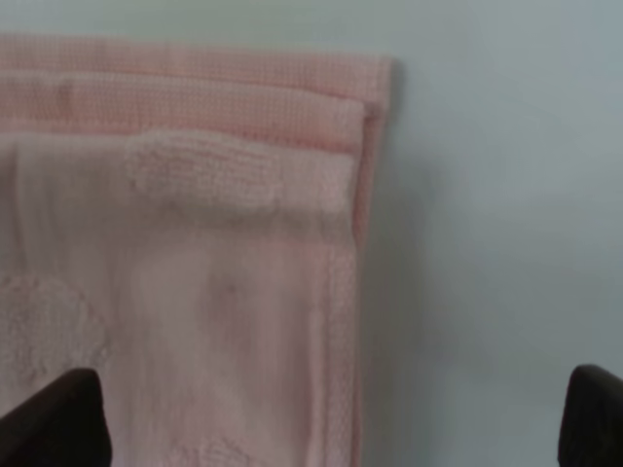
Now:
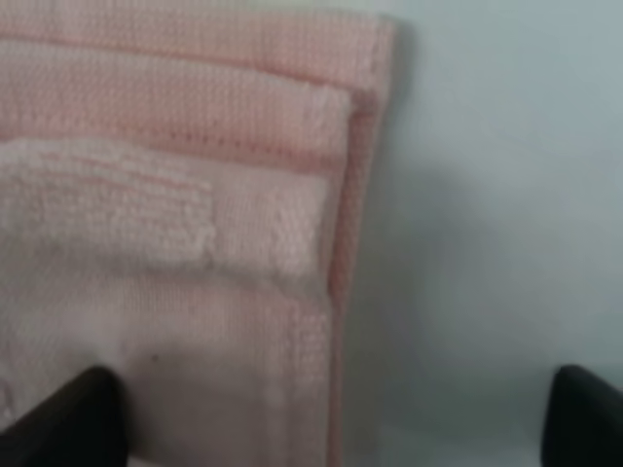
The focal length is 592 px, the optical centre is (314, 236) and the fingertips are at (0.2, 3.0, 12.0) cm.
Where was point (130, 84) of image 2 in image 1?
[219, 100]
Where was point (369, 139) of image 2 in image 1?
[376, 135]
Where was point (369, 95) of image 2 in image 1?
[376, 105]
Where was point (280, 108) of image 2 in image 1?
[318, 114]
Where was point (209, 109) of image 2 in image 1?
[270, 116]
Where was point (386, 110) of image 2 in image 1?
[388, 115]
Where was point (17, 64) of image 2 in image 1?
[142, 89]
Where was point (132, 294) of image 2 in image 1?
[218, 240]
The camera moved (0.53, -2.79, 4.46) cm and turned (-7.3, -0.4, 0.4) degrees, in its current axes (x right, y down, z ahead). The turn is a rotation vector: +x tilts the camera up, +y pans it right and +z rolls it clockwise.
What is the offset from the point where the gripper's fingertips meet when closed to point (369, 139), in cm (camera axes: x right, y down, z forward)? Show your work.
Match in image 1: (376, 135)
Lens distortion: small
With the camera's turn undone = (376, 135) rotated by (7.3, 0.4, -0.4) degrees = (381, 55)
Shift in y = 55 - 139 = -84 px
Pixels from centre = 55 - 236 = -181 px
Depth = (focal length * move down - pixels from centre * move ahead) / shift = (592 * (-2.79) - (-181) * 4.46) / (-84) = (-1651.68 - (-807.26)) / (-84) = -844.42 / (-84) = 10.1 cm
Right of the camera = (x - centre x) * depth / focal length = (369 - 314) * 10.1 / 592 = 0.9 cm
Down from the camera = (y - centre y) * depth / focal length = (139 - 236) * 10.1 / 592 = -1.7 cm
Offset = (right, down, depth) - fingertips = (0.9, -1.7, 10.1) - (0.2, 3.0, 12.0) = (0.7, -4.7, -1.9) cm
Between the fingers? no
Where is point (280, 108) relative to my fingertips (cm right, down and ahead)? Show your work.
Match in image 1: (318, 114)
Lens distortion: small
With the camera's turn undone = (318, 114) rotated by (7.3, 0.4, -0.4) degrees = (321, 33)
Shift in y = 33 - 108 = -75 px
Pixels from centre = 33 - 236 = -203 px
Depth = (focal length * move down - pixels from centre * move ahead) / shift = (592 * (-2.79) - (-203) * 4.46) / (-75) = (-1651.68 - (-905.38)) / (-75) = -746.3 / (-75) = 10.0 cm
Right of the camera = (x - centre x) * depth / focal length = (280 - 314) * 10.0 / 592 = -0.6 cm
Down from the camera = (y - centre y) * depth / focal length = (108 - 236) * 10.0 / 592 = -2.2 cm
Offset = (right, down, depth) - fingertips = (-0.6, -2.2, 10.0) - (0.2, 3.0, 12.0) = (-0.8, -5.2, -2.0) cm
Between the fingers? no
